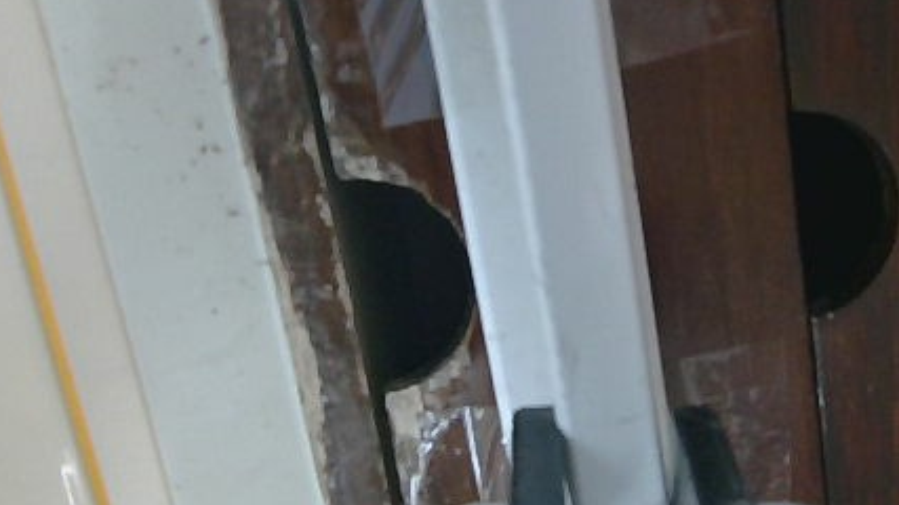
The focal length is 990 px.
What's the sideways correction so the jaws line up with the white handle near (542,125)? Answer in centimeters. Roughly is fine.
left: 1 cm
